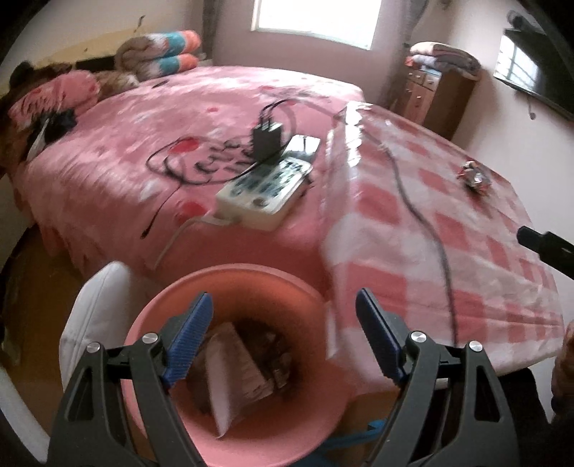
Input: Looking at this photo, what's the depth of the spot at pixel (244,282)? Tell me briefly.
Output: Along the camera's viewing axis, the spot at pixel (244,282) is 233 mm out.
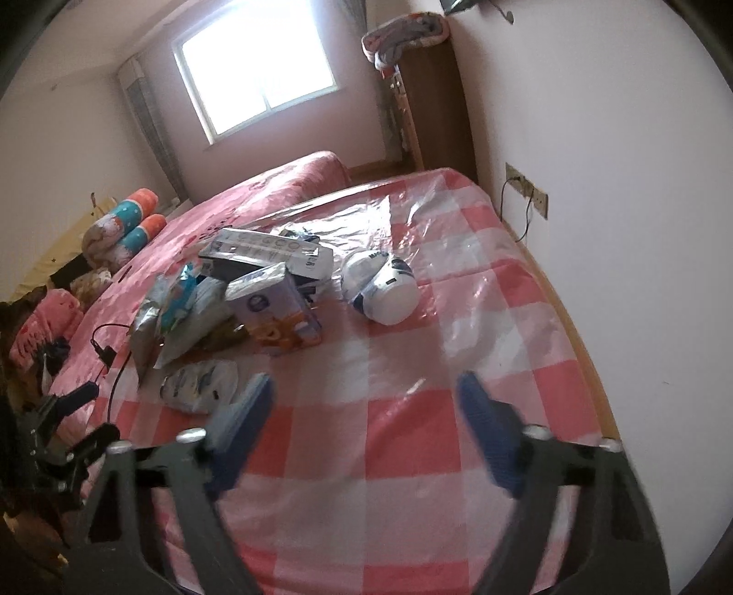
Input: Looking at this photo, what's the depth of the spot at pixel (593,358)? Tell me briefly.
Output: Along the camera's viewing axis, the spot at pixel (593,358) is 590 mm out.
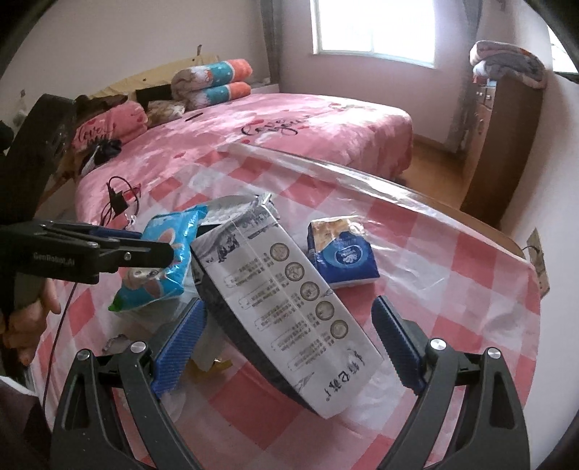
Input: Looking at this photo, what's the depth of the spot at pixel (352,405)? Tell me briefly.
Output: Along the camera's viewing axis, the spot at pixel (352,405) is 119 mm out.
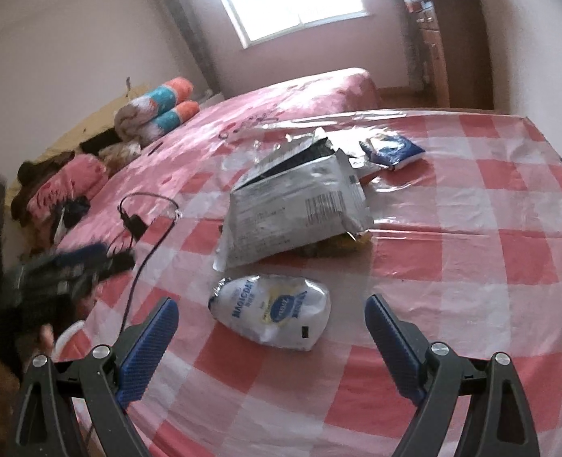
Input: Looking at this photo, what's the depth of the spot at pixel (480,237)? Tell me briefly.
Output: Along the camera's viewing axis, the spot at pixel (480,237) is 159 mm out.
